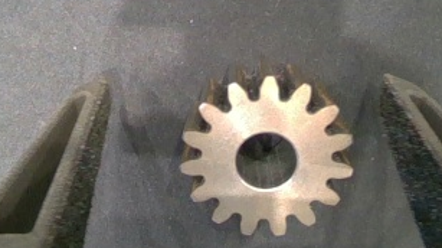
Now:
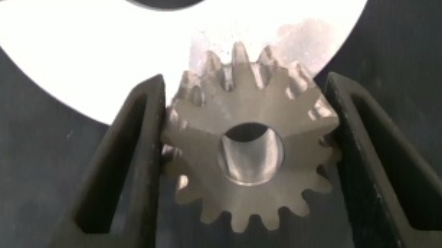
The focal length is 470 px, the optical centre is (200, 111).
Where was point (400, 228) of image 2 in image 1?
on the gripper
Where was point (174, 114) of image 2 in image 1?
moved
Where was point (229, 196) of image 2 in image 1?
moved
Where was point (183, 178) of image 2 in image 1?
on the gripper
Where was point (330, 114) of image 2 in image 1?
on the gripper
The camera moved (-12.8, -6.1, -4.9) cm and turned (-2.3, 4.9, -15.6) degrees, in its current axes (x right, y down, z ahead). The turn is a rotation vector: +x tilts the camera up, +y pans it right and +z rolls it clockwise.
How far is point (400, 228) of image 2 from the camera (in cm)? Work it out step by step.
In image 1: it moves with the camera, so can't triangulate
Depth by eye ≈ 7.7 cm
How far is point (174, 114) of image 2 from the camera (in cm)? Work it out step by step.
In image 1: it moved, so can't triangulate
Depth by eye ≈ 10.3 cm
